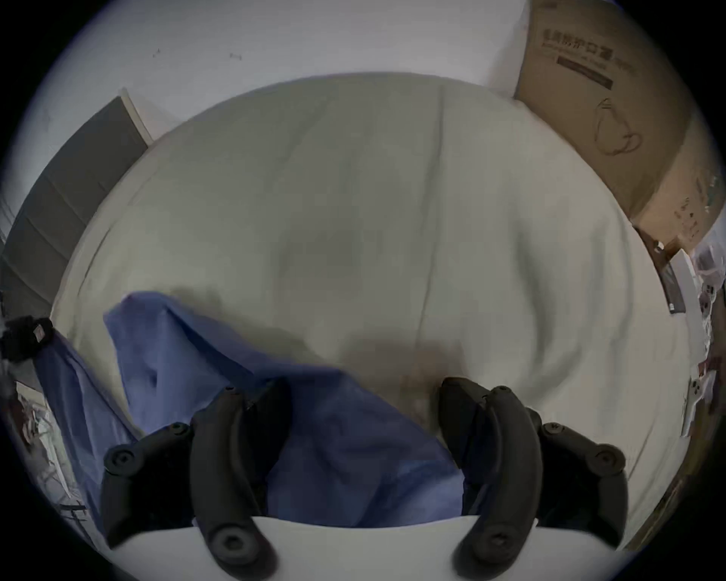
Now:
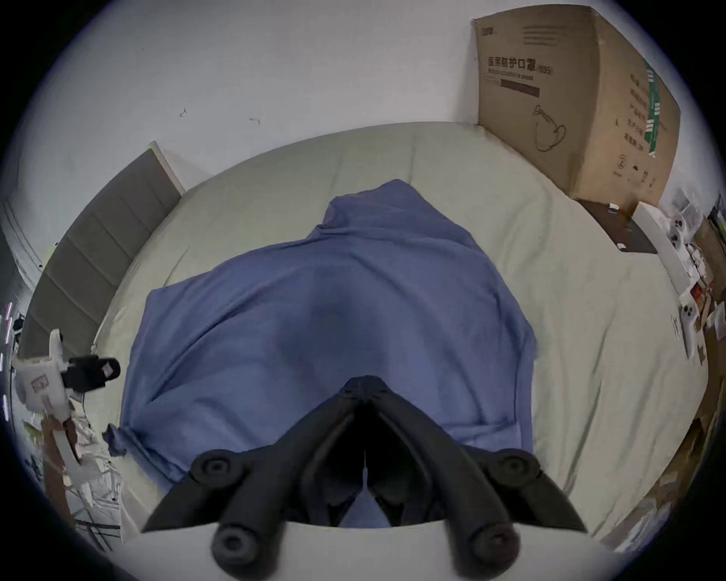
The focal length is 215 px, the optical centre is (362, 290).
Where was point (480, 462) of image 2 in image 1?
on the gripper
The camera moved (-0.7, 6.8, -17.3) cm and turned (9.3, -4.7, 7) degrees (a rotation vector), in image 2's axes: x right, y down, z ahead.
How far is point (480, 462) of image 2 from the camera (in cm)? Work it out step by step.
In image 1: it moves with the camera, so can't triangulate
Depth: about 4.6 cm
